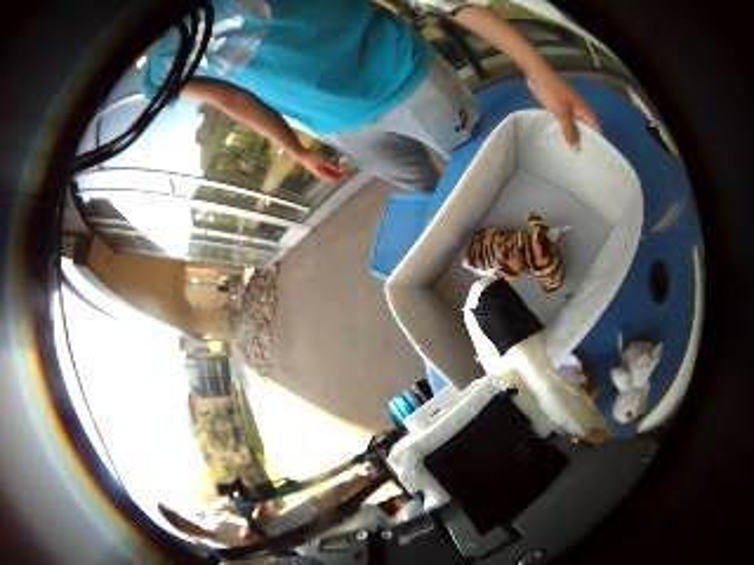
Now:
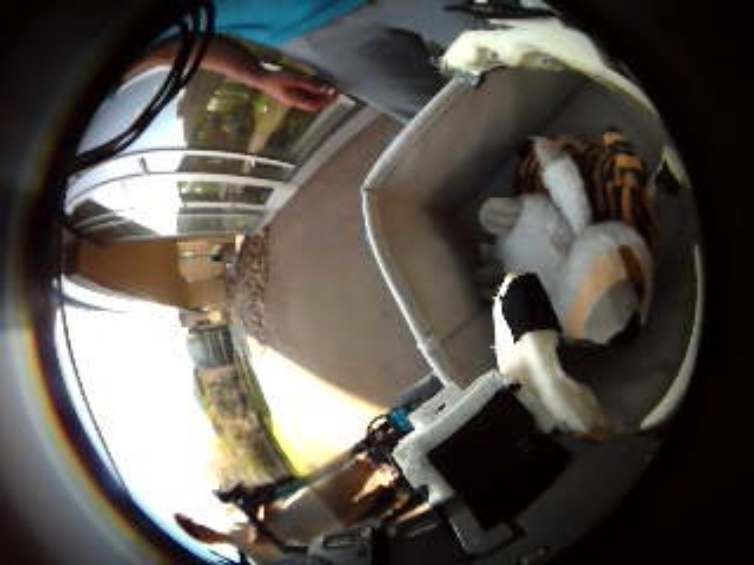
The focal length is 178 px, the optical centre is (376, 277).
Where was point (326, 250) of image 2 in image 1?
[334, 286]
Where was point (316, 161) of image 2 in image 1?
[328, 206]
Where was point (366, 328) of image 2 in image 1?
[369, 358]
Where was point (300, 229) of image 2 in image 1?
[310, 267]
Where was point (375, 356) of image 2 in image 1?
[377, 385]
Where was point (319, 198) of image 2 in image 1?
[329, 240]
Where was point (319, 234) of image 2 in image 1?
[328, 271]
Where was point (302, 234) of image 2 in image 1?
[312, 271]
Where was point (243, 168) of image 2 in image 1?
[257, 205]
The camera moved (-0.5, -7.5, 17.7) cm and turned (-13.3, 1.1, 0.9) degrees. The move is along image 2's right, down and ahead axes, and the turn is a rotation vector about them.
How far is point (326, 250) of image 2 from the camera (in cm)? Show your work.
Match in image 1: (334, 286)
Lens distortion: small
Without the rotation = (334, 286) rotated by (13.3, -1.1, -0.9) degrees = (330, 245)
Disparity in y = 245 - 250 = -5 px, too small to triangulate
Estimated depth ≈ 186.3 cm
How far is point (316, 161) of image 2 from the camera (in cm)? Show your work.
Match in image 1: (328, 206)
Lens distortion: too large to triangulate
Estimated depth ≈ 171.9 cm
